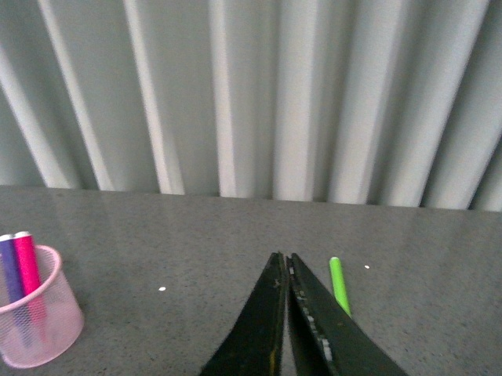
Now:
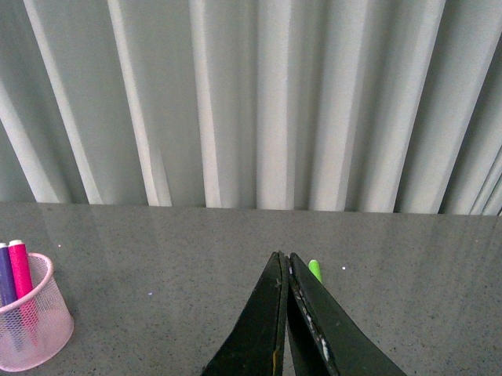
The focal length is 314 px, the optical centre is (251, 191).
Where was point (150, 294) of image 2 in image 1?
[162, 288]
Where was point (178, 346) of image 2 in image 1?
[192, 347]
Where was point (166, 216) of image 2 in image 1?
[179, 205]
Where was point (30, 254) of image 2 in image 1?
[37, 247]
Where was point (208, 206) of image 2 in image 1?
[222, 195]
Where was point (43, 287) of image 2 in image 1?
[51, 283]
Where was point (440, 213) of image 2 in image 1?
[470, 209]
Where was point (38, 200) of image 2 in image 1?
[47, 185]
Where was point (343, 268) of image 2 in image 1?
[367, 266]
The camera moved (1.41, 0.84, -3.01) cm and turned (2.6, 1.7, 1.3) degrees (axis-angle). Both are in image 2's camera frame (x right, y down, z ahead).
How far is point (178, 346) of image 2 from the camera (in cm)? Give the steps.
In image 1: (192, 347)
Lens distortion: small
With the camera's turn undone = (192, 347) rotated by (-2.6, -1.7, -1.3) degrees = (185, 368)
Parallax in y = 368 - 346 = 22 px
Pixels from centre = 368 - 191 = 177 px
Depth = (focal length * move down - pixels from centre * move ahead) / parallax = (314 * 0.84 - 177 * (-3.01)) / 22 = (263.76 - (-532.77)) / 22 = 796.53 / 22 = 36.2 cm
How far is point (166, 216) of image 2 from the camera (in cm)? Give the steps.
In image 1: (179, 205)
Lens distortion: small
With the camera's turn undone = (179, 205) rotated by (-2.6, -1.7, -1.3) degrees = (169, 221)
Parallax in y = 221 - 216 = 5 px, too small to triangulate
Estimated depth ≈ 62.3 cm
